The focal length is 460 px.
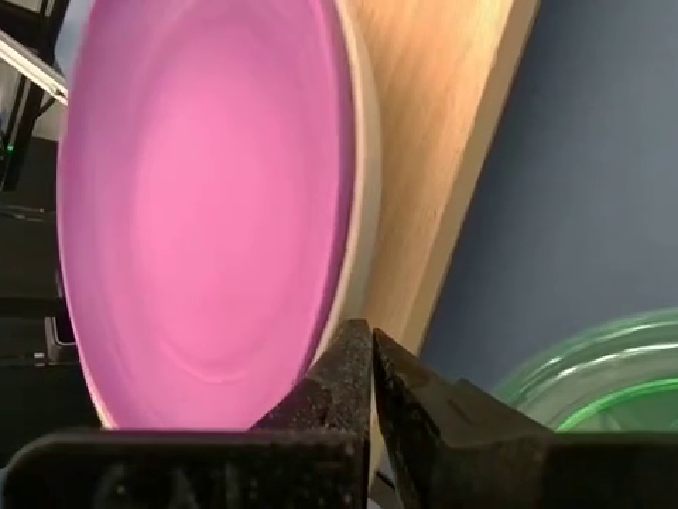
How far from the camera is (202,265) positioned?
0.608ft

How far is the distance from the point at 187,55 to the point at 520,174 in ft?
0.461

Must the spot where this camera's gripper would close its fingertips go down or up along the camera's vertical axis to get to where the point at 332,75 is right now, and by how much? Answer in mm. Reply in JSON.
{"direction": "up", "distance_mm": 65}

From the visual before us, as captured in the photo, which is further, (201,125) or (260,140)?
(201,125)

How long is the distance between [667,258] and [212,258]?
0.149 m

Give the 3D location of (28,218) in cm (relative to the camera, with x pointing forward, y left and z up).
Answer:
(252.9, 178.4, 20.8)

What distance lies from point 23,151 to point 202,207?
65.9 centimetres

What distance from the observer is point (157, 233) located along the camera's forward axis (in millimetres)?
208

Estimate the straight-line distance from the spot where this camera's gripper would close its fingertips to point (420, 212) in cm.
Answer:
3.8

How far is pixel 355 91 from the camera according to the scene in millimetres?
114

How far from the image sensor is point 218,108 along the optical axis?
0.180 m

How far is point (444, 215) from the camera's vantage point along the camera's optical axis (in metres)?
0.122

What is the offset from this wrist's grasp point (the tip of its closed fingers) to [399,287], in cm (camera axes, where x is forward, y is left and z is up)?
(1.7, -1.1, 1.0)

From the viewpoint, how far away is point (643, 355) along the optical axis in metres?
0.126

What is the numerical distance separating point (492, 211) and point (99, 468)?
144 millimetres

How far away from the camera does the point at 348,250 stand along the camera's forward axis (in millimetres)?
109

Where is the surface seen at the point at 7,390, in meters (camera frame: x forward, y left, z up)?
(2.120, 1.607, -0.661)

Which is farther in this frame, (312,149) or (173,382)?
(173,382)

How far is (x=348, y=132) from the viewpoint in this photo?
11.2 centimetres

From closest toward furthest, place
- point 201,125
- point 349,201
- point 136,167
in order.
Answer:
point 349,201 < point 201,125 < point 136,167

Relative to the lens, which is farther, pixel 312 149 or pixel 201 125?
pixel 201 125

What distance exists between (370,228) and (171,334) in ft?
0.409

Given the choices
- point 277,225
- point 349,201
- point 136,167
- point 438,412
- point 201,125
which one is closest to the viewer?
point 438,412

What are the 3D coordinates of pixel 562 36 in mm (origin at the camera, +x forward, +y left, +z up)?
(145, -69, 68)

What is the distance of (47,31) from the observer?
54.9cm

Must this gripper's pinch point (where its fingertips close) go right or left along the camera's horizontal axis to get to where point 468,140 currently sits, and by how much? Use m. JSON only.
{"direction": "right", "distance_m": 0.028}

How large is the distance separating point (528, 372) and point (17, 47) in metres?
0.634
